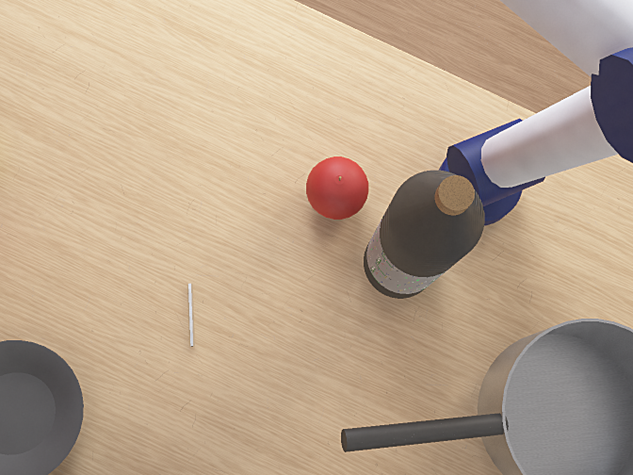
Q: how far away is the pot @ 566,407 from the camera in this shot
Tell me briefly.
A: Around 35.6 inches.
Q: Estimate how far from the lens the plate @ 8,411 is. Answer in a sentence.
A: The camera is 34.5 inches from the plate @ 8,411.
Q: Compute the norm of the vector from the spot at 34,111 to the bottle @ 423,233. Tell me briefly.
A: About 21.1 inches apart.
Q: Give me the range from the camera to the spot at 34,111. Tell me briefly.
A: 37.7 inches.
